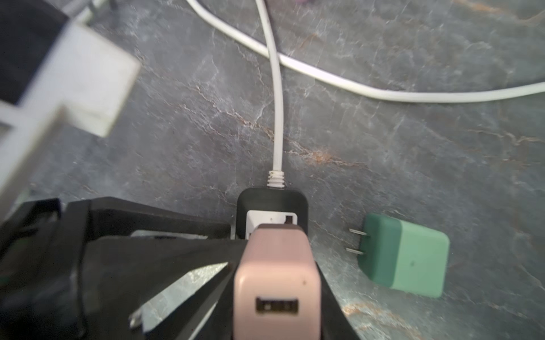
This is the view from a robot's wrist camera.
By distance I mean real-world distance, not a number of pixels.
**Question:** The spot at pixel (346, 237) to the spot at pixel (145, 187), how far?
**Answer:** Somewhere around 17.6 centimeters.

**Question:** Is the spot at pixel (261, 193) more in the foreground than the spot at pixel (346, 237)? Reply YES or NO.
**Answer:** YES

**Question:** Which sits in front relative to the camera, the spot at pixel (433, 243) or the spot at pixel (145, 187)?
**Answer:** It's the spot at pixel (433, 243).

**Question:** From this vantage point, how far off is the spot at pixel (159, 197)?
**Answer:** Depth: 16.8 centimeters.

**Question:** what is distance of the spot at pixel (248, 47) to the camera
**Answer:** Roughly 17.4 centimeters from the viewpoint.

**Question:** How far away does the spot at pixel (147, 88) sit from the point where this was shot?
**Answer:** I'd say 17.8 centimeters.

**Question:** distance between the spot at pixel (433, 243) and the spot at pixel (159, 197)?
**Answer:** 20.9 centimeters

